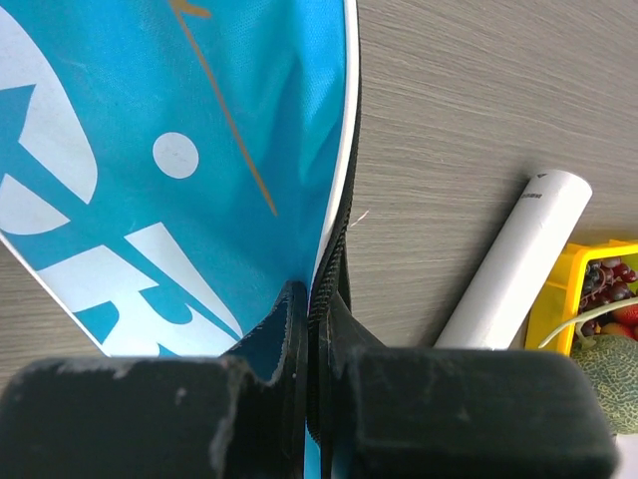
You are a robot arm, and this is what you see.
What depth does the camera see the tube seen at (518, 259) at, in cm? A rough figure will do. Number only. 41
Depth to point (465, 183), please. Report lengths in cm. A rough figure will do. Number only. 42
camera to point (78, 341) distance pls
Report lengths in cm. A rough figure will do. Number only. 26
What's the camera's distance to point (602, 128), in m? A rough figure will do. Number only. 0.55
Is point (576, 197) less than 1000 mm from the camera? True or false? True
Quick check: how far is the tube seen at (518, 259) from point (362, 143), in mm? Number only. 214
